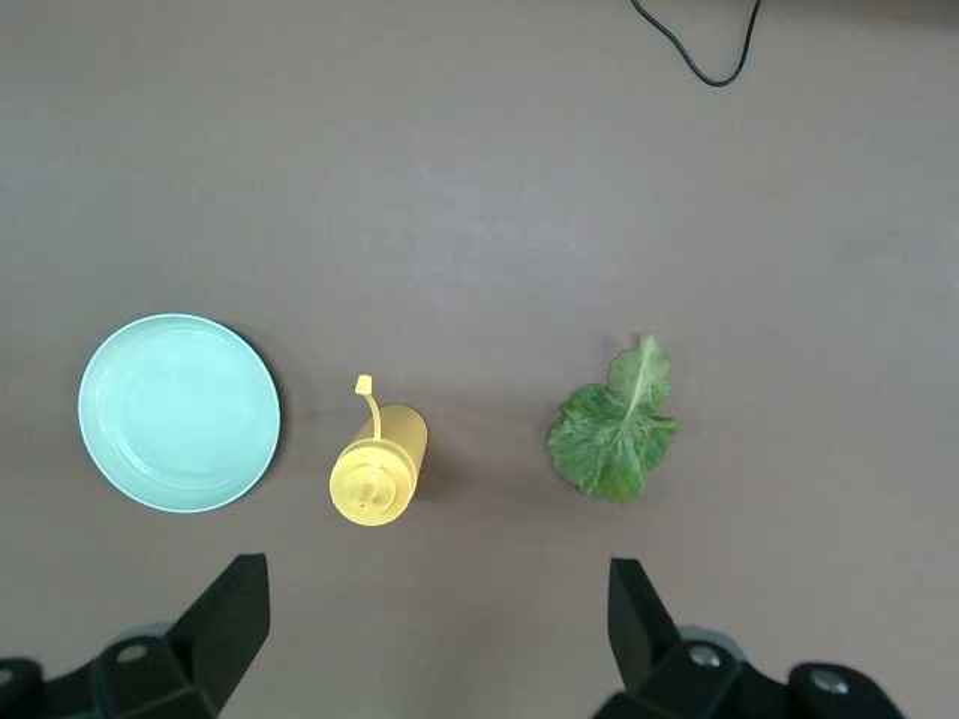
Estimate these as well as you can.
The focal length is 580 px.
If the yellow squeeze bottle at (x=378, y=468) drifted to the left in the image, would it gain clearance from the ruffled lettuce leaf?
Yes

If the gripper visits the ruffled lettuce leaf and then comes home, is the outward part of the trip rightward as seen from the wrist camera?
Yes

